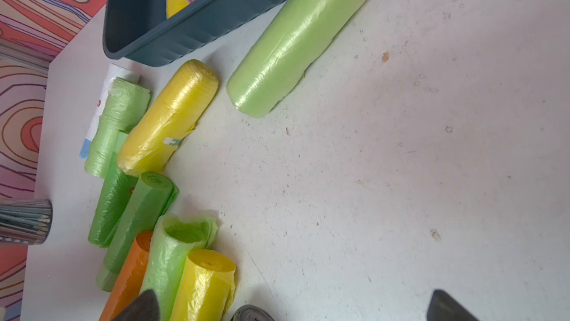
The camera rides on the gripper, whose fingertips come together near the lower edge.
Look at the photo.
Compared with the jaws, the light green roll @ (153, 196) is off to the left.
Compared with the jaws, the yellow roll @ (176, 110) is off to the left.
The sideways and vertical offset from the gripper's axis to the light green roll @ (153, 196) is 17.1cm to the left and 11.8cm down.
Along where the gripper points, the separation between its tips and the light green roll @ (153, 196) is 21.8cm.
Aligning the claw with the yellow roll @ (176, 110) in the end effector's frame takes 13.9cm to the left and 2.7cm down.
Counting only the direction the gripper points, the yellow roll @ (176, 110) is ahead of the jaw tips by 25.1cm.
